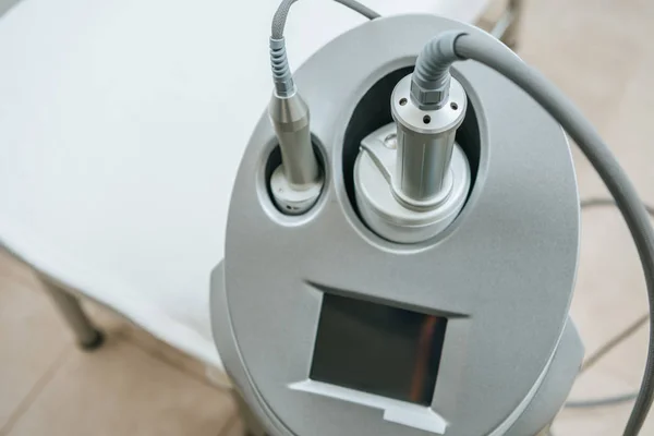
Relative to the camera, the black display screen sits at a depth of 40.4 inches.
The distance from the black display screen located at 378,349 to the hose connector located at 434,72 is 10.6 inches.
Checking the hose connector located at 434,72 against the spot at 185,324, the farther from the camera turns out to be the spot at 185,324.
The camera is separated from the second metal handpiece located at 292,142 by 40.0 inches.
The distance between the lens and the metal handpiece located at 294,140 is 40.0 inches.
